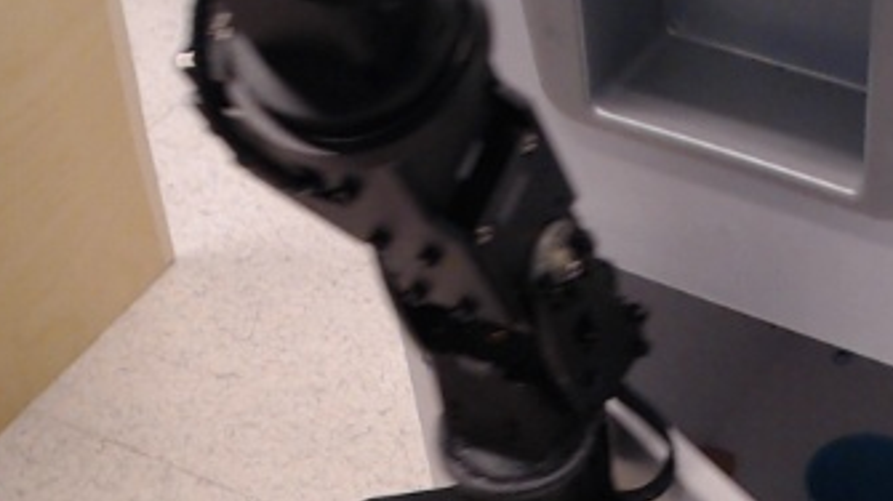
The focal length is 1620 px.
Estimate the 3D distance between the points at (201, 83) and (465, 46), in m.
0.06
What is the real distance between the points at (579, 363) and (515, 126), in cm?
6.6
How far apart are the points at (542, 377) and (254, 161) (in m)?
0.09
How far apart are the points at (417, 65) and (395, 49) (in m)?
0.009
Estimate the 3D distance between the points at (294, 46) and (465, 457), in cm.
15.7
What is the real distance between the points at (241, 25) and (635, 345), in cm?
16.4
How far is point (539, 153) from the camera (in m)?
0.33
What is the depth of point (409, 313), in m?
0.38
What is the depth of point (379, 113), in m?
0.28
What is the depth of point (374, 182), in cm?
28.6
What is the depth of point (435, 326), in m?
0.40
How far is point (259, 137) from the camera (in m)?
0.29
